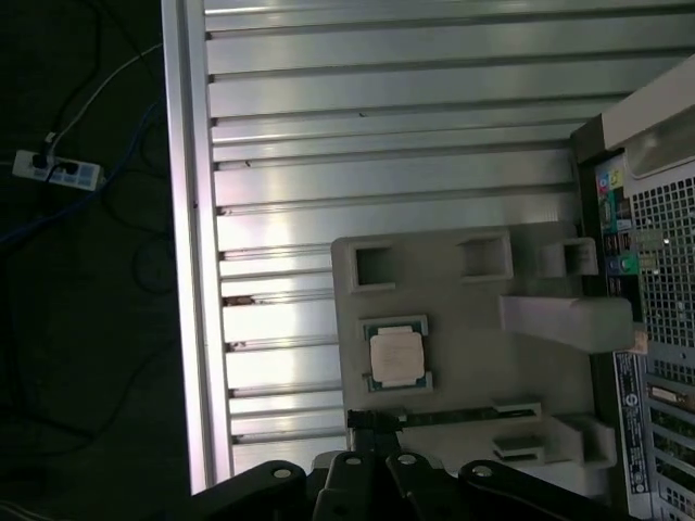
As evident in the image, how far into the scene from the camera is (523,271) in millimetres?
372

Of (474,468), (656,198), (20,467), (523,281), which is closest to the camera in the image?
(474,468)

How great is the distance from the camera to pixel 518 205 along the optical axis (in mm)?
379

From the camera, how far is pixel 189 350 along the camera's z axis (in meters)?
0.366

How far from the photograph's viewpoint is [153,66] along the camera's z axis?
1.204 m

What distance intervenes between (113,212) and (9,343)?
1.482 ft

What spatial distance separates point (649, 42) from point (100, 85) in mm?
1303

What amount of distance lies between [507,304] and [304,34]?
0.295 metres

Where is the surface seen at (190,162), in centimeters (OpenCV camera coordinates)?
(-13.8, -9.1, 37.7)

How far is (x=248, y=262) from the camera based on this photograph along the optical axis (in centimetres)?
37.3

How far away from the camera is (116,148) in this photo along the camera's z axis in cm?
119.0

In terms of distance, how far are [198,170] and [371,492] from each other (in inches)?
13.25

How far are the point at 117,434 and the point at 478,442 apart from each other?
1131 millimetres

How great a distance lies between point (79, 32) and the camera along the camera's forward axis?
1.204 metres

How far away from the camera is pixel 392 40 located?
383mm

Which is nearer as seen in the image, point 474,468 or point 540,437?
point 474,468

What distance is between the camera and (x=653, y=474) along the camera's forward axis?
1.156ft

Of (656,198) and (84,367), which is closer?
(656,198)

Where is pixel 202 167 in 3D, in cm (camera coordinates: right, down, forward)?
(-12.6, -8.6, 37.3)

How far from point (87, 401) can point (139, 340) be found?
0.714 ft

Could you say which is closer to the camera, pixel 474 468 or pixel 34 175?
pixel 474 468

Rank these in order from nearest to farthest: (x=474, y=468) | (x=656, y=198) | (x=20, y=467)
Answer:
(x=474, y=468)
(x=656, y=198)
(x=20, y=467)

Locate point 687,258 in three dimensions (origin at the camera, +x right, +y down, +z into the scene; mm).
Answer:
(222, -5, 277)
